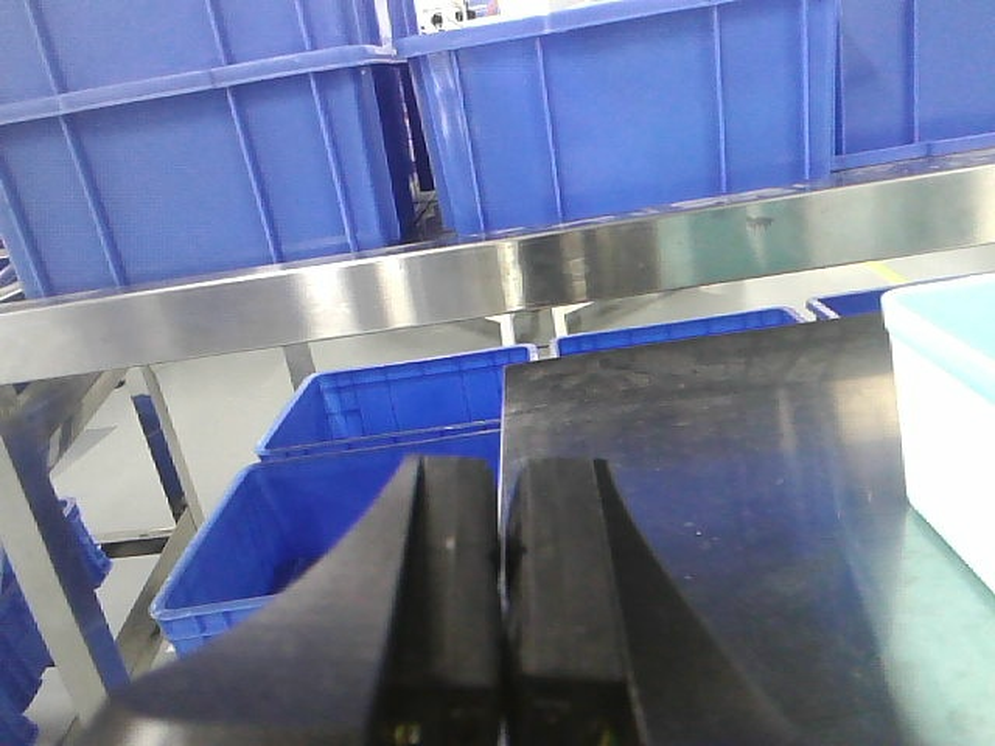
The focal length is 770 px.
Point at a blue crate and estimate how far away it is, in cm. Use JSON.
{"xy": [285, 513], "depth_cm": 108.5}
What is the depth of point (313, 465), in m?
1.065
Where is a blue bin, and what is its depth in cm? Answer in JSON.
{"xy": [633, 104], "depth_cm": 61.3}
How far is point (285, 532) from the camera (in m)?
1.091
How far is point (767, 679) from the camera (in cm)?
28.8
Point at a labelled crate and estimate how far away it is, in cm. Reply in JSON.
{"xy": [226, 139], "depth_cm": 60.9}
